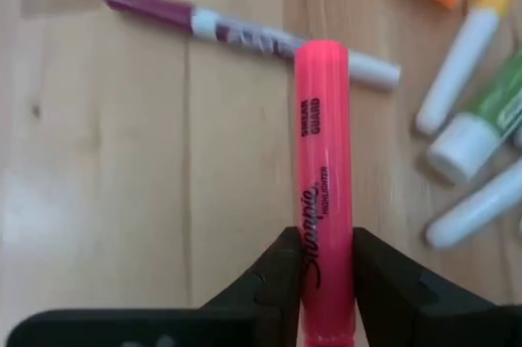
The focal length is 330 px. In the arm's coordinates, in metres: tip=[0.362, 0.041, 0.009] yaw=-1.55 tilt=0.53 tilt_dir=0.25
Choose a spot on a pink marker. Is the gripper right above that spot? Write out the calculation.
Pink marker: at (322, 172)
Going straight down, the gripper lands at: (325, 237)
Offset right in the image ≈ -0.001 m
Offset up in the image ≈ 0.019 m
Image right, in the arm's axes = (cos(yaw), sin(yaw)) = (cos(-1.55), sin(-1.55)) = (0.021, -1.000)
Image up, in the arm's axes = (-sin(yaw), cos(yaw)) = (1.000, 0.021)
Move = offset right * image right + offset up * image up = -0.001 * (0.021, -1.000) + 0.019 * (1.000, 0.021) = (0.019, 0.001) m
Target = tip + move = (0.362, 0.041) + (0.019, 0.001) = (0.381, 0.042) m
Length of the move = sqrt(0.019^2 + 0.001^2) = 0.019 m
Lined up (within 0.02 m)? 0.019 < 0.02, so yes
